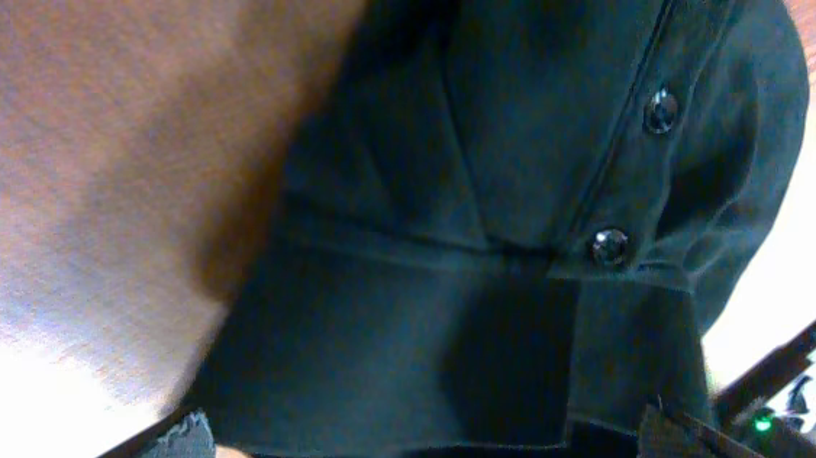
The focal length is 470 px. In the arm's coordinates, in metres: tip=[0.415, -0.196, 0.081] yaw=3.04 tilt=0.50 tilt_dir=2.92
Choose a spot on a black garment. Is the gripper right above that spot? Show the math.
Black garment: pixel (545, 152)
Going straight down, the gripper lands at: (355, 324)
Gap right in the picture ~ 0.054 m
Gap up in the picture ~ 0.040 m
Picture right, in the arm's axes = (cos(yaw), sin(yaw)) = (cos(3.04), sin(3.04)) = (-0.995, 0.101)
Picture up, in the arm's axes = (-sin(yaw), cos(yaw)) = (-0.101, -0.995)
Move = gap right * picture right + gap up * picture up = 0.054 * (-0.995, 0.101) + 0.040 * (-0.101, -0.995) = (-0.058, -0.034) m
Goal = tip + move = (0.415, -0.196) + (-0.058, -0.034) = (0.357, -0.230) m
Distance to move = sqrt((-0.058)**2 + (-0.034)**2) = 0.067 m
Lined up (within 0.02 m)? 0.067 >= 0.02, so no
